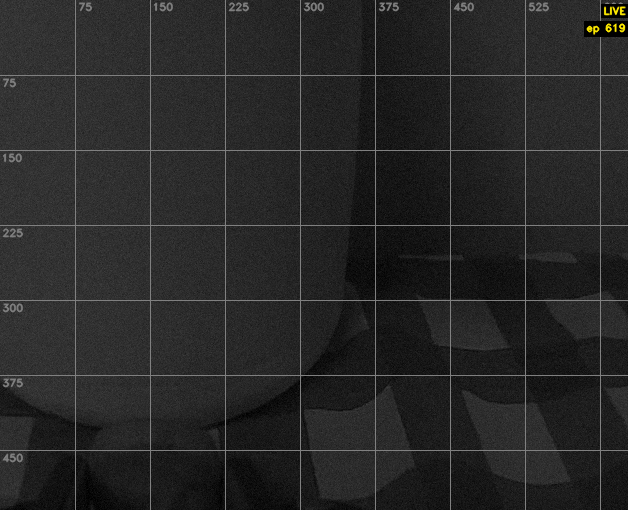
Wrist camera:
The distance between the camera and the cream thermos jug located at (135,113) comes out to 157 millimeters.
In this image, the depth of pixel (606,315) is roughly 271 millimeters.
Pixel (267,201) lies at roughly 183 millimeters from the camera.
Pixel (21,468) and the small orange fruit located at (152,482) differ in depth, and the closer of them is the small orange fruit located at (152,482).
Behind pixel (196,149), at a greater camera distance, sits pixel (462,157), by 167 millimeters.
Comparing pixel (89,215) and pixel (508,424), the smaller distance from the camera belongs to pixel (89,215).
